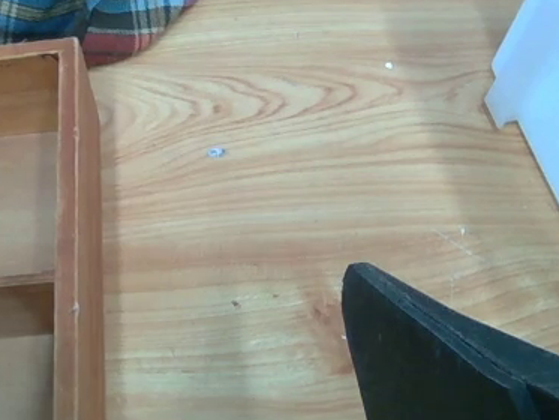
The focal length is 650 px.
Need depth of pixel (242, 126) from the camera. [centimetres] Approximately 26.0 centimetres.
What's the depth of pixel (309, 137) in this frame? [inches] Estimated at 10.2 inches.
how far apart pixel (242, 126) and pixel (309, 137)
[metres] ~0.027 metres
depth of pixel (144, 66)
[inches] Looks like 10.7 inches.
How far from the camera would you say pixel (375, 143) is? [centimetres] It's roughly 26.1 centimetres from the lens.
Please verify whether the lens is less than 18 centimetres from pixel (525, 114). No.
